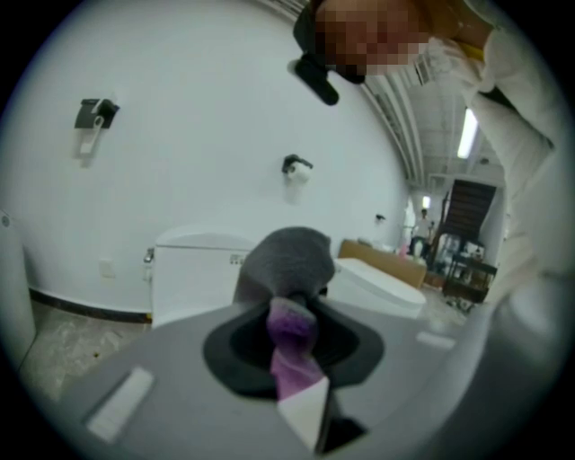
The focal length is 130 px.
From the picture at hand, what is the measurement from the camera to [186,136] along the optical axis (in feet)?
1.482

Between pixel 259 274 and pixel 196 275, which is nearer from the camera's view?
pixel 259 274

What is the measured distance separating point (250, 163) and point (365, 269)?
3.545 ft

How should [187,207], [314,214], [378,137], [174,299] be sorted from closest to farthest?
[174,299] → [187,207] → [314,214] → [378,137]

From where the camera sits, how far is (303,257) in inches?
4.07

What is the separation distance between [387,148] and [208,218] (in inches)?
106.16

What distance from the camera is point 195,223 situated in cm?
57.4

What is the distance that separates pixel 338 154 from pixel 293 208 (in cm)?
67.2

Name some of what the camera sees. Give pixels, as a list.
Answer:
- cloth (287, 257)

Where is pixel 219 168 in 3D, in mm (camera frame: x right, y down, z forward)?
(-331, -301, 582)

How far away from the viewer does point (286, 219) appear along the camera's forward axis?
0.881 m

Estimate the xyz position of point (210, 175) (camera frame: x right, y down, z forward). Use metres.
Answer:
(-0.367, -0.260, 0.566)

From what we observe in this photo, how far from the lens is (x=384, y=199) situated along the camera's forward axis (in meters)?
1.965

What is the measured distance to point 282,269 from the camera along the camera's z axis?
100 mm

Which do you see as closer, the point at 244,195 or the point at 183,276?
the point at 183,276

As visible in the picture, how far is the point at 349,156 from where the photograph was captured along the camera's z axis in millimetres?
1153

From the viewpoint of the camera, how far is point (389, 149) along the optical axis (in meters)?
1.814

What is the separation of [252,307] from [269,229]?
748 millimetres
